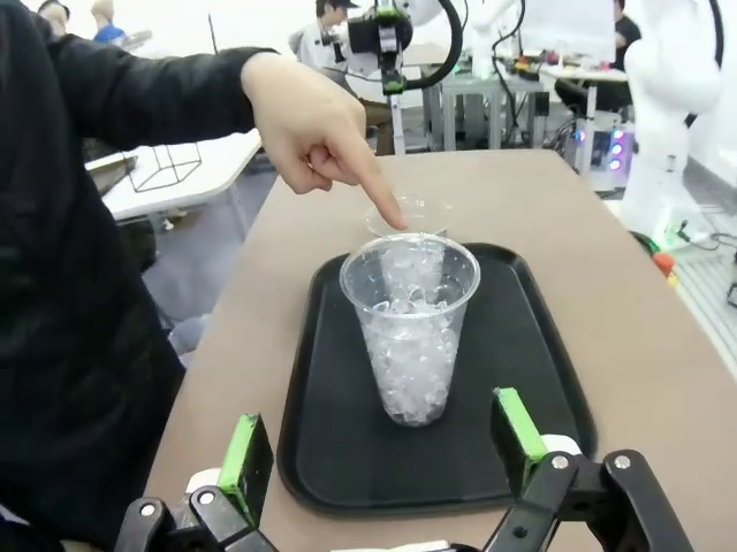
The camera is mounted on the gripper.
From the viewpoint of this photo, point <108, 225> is 407 millimetres away.
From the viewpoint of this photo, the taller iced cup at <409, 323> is 249 millimetres away.
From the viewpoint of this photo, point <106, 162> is 1170 millimetres away.
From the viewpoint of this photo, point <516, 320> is 439 millimetres away.
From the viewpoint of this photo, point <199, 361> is 430 millimetres away.
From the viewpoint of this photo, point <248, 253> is 593 millimetres away.
